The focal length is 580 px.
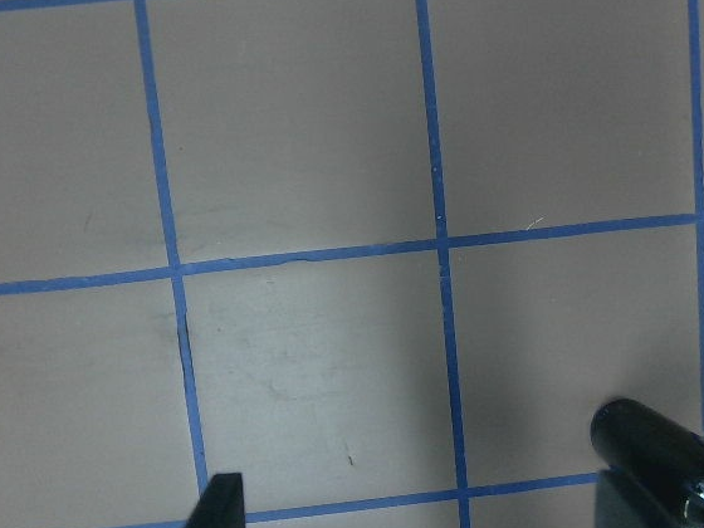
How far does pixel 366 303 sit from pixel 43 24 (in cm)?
36.8

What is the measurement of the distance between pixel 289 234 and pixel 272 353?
11.1cm

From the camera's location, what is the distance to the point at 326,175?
52.2 cm

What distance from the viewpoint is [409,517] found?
1.803ft

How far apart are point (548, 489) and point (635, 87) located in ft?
1.259

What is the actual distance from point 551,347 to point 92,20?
0.501m

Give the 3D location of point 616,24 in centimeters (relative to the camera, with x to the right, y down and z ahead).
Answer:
(23.6, -21.4, 51.4)

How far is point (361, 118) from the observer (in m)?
0.518

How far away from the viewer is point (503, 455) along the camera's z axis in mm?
546

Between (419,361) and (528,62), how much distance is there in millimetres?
287

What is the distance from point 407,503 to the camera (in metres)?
0.548

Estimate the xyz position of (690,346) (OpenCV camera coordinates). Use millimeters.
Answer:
(321, 78, 539)

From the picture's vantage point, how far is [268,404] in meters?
0.539

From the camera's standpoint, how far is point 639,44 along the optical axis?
1.691ft

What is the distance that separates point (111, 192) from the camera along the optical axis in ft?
1.711

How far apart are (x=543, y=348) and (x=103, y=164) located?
0.431m

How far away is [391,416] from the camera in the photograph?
0.541 metres

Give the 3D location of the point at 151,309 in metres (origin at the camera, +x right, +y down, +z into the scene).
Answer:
(-0.181, 0.041, 0.531)
